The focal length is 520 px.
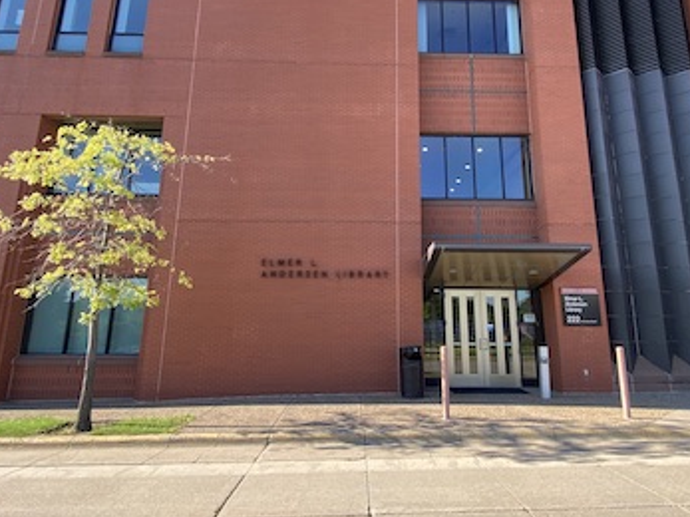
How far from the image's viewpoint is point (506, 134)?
1596cm

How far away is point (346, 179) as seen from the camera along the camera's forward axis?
15.3m

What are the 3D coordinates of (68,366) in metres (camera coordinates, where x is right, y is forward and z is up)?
(-7.62, 15.34, -2.91)

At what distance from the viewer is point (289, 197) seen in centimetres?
1525

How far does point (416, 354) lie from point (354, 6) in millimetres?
11088

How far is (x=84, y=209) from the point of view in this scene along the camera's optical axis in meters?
11.0

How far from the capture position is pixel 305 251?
590 inches

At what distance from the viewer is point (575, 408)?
11.8 metres

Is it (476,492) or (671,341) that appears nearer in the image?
(476,492)

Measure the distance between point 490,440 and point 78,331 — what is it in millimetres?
12061

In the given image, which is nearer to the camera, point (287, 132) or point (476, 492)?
point (476, 492)

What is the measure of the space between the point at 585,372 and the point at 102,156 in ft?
43.1

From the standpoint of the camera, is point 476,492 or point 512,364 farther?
point 512,364

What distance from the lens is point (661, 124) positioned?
51.9 ft

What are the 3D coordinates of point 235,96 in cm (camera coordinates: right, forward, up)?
(-335, 1578, 507)

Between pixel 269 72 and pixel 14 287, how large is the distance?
31.4 feet

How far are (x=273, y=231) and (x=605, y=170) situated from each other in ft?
34.8

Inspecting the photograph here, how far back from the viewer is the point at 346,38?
52.3 feet

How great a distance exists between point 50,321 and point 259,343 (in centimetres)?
627

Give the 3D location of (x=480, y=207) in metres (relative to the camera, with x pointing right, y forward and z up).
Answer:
(4.23, 15.67, 1.61)

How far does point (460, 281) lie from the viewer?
607 inches
